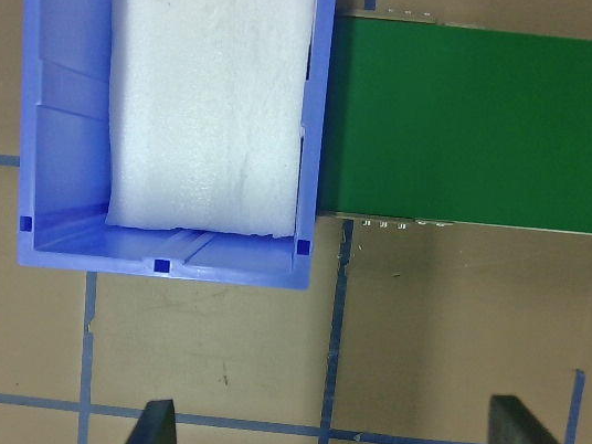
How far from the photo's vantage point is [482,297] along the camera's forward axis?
499 millimetres

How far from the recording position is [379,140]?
1.365 ft

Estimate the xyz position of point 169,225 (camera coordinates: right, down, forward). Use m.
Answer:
(-0.113, 0.003, 0.460)

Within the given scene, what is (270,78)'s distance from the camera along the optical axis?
44.3 cm

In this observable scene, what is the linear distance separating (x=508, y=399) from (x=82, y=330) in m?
0.467

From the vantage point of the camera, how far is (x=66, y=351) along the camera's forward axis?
0.513m

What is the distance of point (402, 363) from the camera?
1.668ft

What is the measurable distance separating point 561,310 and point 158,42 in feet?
1.472

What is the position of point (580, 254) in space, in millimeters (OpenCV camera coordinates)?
(271, 31, 492)

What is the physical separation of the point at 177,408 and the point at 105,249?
0.692 ft

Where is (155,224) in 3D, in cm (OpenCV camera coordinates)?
(-12.6, 0.2, 46.1)

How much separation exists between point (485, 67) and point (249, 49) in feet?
0.639

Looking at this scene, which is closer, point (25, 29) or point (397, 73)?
point (25, 29)

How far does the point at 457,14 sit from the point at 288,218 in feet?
0.777

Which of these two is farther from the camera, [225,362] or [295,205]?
[225,362]

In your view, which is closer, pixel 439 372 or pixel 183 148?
pixel 183 148

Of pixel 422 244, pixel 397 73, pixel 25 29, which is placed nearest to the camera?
pixel 25 29

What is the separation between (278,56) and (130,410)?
37.2cm

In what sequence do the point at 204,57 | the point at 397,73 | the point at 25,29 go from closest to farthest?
1. the point at 25,29
2. the point at 397,73
3. the point at 204,57

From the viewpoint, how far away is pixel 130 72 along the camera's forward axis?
1.464 ft

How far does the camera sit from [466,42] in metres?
0.409

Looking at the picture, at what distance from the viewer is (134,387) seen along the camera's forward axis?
0.516 meters

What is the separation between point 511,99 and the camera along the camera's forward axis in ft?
1.356
